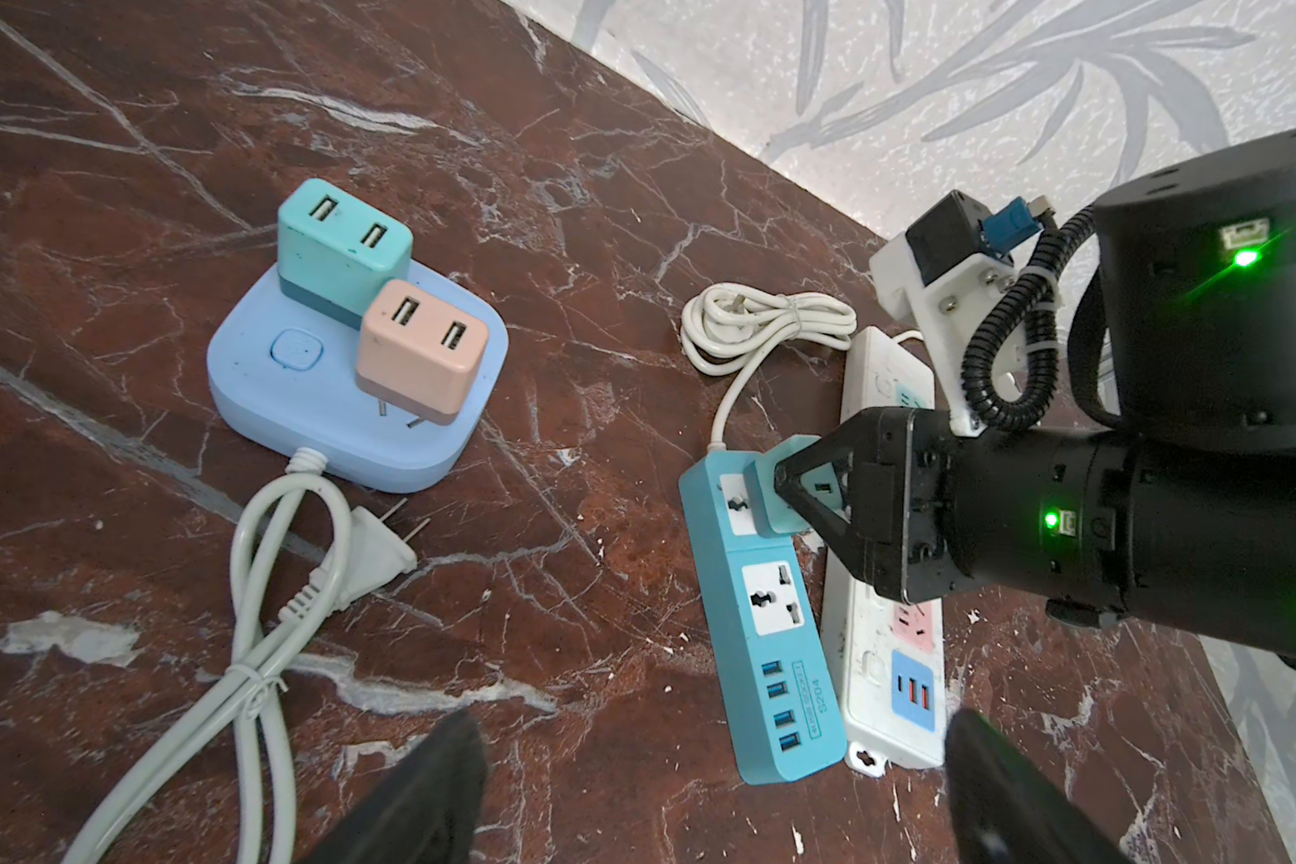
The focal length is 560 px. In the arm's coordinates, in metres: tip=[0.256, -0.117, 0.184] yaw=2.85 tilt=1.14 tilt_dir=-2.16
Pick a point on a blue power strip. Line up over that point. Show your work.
Blue power strip: at (761, 621)
Going straight down, the gripper lands at: (464, 793)
Gap right in the image ≈ 0.124 m
Gap up in the image ≈ 0.071 m
Image right, in the arm's axes = (cos(yaw), sin(yaw)) = (cos(2.85), sin(2.85)) = (-0.958, 0.287)
Image up, in the arm's axes = (-sin(yaw), cos(yaw)) = (-0.287, -0.958)
Move = gap right × image right + gap up × image up = 0.124 × (-0.958, 0.287) + 0.071 × (-0.287, -0.958) = (-0.139, -0.032) m
Goal = tip + move = (0.256, -0.117) + (-0.139, -0.032) = (0.117, -0.149) m
Distance to move = √((-0.139)² + (-0.032)²) = 0.143 m
Already lined up (within 0.02 m)? 0.143 ≥ 0.02, so no
